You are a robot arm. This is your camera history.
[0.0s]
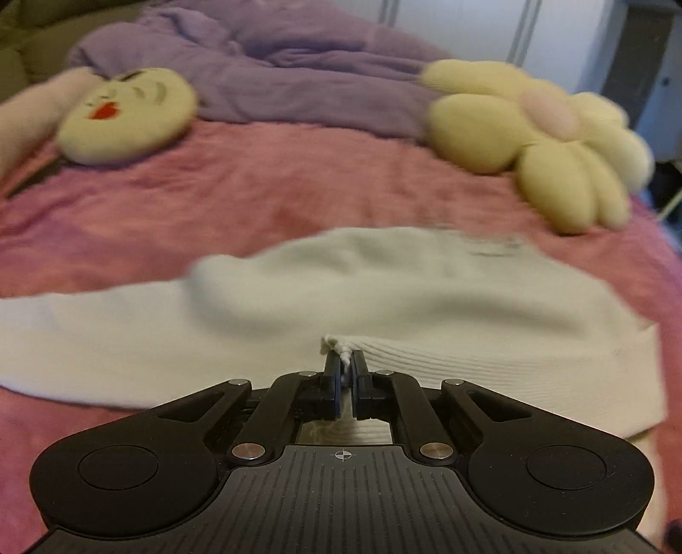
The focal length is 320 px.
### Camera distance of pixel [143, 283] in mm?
I'd say 233 mm.

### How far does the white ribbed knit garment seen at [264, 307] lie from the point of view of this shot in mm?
I'd say 226 mm.

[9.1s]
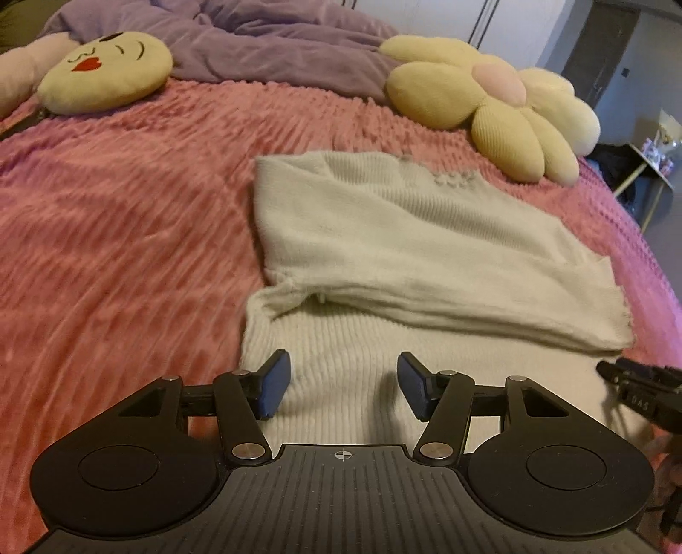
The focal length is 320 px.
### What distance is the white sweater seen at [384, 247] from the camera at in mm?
242 mm or so.

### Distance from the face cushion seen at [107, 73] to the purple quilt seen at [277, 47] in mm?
Around 320 mm.

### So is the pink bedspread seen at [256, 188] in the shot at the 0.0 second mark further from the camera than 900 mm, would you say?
no

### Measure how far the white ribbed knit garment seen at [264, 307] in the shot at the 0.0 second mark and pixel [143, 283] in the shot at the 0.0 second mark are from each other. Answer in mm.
I'd say 114 mm.

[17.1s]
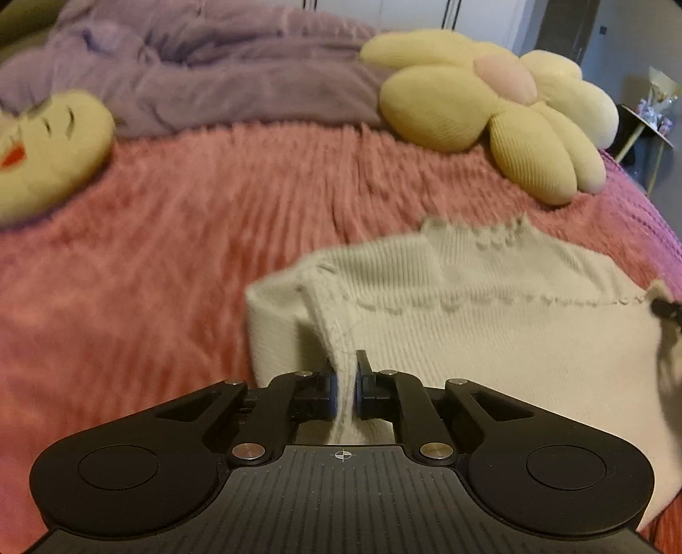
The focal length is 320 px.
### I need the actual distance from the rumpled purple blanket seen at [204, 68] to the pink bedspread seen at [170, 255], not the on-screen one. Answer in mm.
Best guess: 394 mm.

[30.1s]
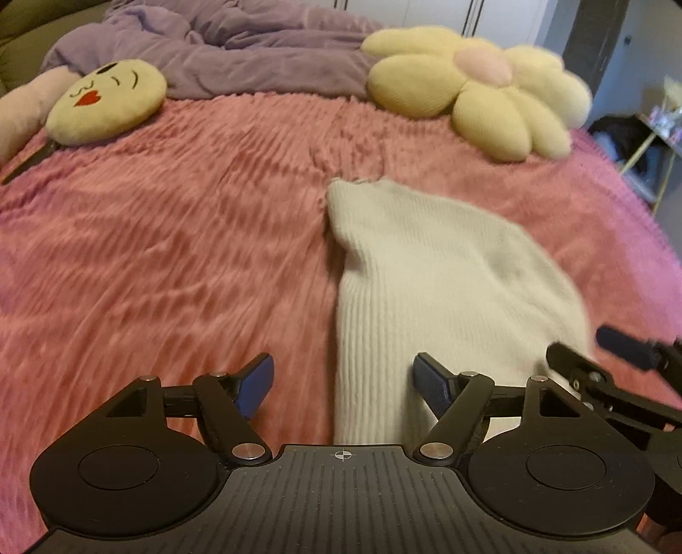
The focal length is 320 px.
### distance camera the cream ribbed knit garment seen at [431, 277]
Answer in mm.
Its depth is about 225 mm.

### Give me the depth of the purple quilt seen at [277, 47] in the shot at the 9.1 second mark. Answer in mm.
Roughly 475 mm from the viewpoint.

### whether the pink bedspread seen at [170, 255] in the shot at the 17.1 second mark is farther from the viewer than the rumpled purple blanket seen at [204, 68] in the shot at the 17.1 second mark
no

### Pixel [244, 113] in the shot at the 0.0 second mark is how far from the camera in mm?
Its depth is about 485 mm.

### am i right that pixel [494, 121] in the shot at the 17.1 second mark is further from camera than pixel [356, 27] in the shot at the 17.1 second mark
no

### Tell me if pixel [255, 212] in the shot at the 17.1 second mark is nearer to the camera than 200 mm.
no

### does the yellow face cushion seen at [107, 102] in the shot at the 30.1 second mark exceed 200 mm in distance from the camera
yes

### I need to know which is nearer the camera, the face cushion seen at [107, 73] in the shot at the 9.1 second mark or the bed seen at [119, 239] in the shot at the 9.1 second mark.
The bed is closest.

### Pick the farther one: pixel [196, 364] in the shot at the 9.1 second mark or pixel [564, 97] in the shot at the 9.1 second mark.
Pixel [564, 97] in the shot at the 9.1 second mark is deeper.

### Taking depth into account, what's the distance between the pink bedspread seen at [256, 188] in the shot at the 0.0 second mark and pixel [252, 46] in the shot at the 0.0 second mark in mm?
That's roughly 555 mm.

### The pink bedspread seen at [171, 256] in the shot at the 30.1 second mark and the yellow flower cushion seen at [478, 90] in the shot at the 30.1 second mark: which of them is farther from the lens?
It's the yellow flower cushion.

